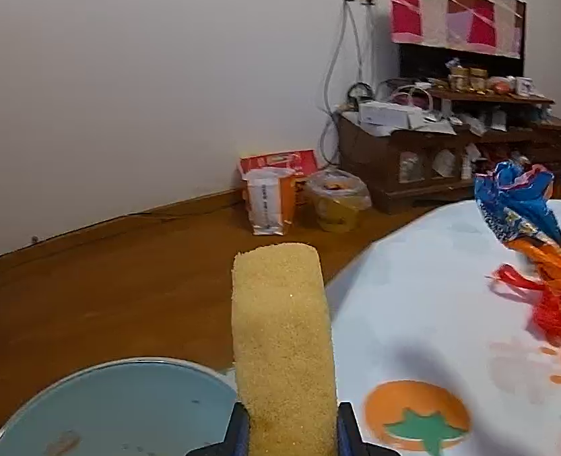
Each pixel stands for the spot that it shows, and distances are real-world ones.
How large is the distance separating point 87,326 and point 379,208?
1335 millimetres

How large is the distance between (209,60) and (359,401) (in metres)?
1.872

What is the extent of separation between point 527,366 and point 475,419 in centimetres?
7.1

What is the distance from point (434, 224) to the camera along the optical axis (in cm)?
42.8

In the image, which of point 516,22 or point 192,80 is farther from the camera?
point 516,22

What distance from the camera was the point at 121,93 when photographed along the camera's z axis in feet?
5.756

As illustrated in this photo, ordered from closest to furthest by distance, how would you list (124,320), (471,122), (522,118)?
(124,320), (471,122), (522,118)

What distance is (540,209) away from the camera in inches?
7.16

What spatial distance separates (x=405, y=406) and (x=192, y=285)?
136.5cm

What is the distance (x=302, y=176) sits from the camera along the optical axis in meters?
1.859

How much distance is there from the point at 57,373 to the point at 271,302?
130.7 centimetres

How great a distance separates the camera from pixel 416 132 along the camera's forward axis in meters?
1.766

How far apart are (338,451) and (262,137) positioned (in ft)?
6.685

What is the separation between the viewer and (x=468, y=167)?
1967 mm

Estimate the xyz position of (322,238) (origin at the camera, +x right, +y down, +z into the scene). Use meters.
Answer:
(0.171, 0.040, 1.704)

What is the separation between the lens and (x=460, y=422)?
0.204m

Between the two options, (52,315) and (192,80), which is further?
(192,80)

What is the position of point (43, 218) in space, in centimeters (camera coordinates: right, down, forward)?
(-118.0, -9.9, 184.6)

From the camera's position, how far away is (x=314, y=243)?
167.4 cm

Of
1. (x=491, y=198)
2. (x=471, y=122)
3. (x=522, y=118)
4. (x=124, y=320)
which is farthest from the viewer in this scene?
(x=522, y=118)

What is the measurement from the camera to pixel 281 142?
6.909ft

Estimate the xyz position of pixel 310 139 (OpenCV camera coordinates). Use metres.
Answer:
(0.155, -0.467, 2.148)

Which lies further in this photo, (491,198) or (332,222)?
(332,222)
